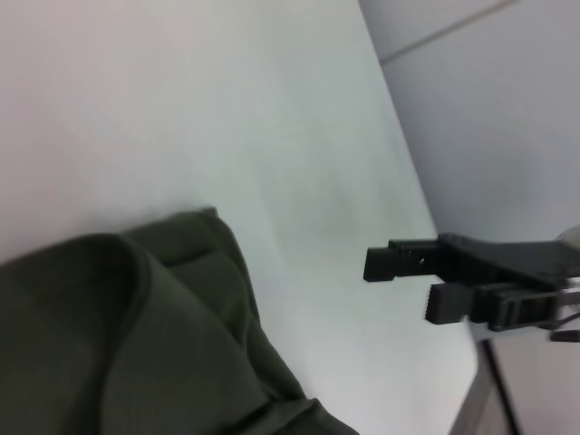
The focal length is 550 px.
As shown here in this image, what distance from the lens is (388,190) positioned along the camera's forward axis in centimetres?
59.9

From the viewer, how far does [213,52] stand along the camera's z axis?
405 millimetres

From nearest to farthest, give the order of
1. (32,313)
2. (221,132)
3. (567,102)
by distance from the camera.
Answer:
(32,313) → (221,132) → (567,102)

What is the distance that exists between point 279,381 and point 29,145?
0.182 meters

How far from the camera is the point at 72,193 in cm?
28.0

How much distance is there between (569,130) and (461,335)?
0.863ft

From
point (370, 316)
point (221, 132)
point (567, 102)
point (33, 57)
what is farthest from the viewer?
point (567, 102)

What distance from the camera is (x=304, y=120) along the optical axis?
0.489 metres

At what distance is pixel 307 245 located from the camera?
1.458 ft

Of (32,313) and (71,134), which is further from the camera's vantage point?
(71,134)

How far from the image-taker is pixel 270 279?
394mm

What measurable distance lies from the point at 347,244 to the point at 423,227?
193mm

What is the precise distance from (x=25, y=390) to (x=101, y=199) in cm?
10.8

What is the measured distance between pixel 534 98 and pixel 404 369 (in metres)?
0.338

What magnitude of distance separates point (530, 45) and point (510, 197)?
6.87 inches

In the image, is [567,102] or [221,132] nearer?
[221,132]

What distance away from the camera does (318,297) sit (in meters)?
0.438

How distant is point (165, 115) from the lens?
0.348 m

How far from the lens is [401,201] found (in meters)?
0.623

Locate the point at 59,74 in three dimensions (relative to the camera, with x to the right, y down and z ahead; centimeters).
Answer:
(-11.8, -7.7, 29.2)

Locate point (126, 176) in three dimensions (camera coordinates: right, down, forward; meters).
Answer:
(-0.088, -0.025, 0.310)

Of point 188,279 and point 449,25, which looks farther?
point 449,25

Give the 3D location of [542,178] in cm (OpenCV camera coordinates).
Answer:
(30.0, -5.0, 64.8)
